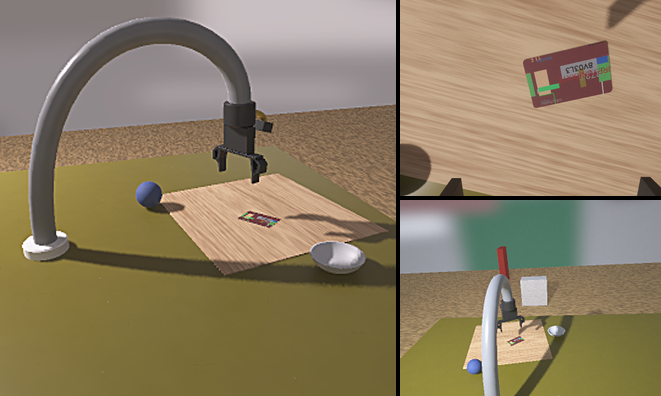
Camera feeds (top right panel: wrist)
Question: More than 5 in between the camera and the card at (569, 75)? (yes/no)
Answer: Yes

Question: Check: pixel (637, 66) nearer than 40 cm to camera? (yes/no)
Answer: Yes

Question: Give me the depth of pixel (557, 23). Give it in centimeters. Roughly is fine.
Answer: It's about 18 cm away.

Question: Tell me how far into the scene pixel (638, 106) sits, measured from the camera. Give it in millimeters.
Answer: Depth: 206 mm.

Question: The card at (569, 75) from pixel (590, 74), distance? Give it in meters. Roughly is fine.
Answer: Best guess: 0.02 m.

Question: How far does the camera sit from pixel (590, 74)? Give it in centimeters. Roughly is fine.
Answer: I'd estimate 19 cm.

